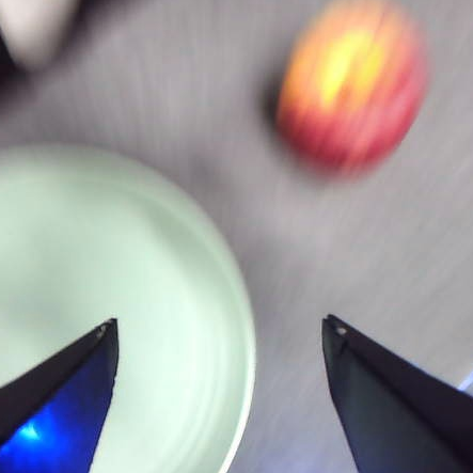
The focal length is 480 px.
Could you tell me how far to the left or right the apple is from the fingers, in cm? Format: JSON Count left as positive.
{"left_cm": -6.0}
I need to center on the green plate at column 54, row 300. Shift left or right? Format: JSON
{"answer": "left"}
How deep is the apple relative to the fingertips, in the gripper's pointing direction, in cm? Format: JSON
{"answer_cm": 12.0}
